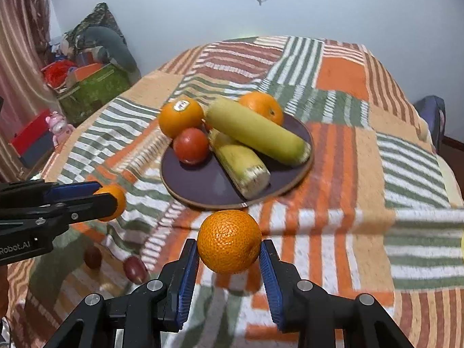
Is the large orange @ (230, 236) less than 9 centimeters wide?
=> yes
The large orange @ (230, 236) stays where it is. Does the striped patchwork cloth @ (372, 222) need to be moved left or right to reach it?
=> left
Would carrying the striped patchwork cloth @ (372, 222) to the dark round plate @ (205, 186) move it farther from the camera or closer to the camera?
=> farther
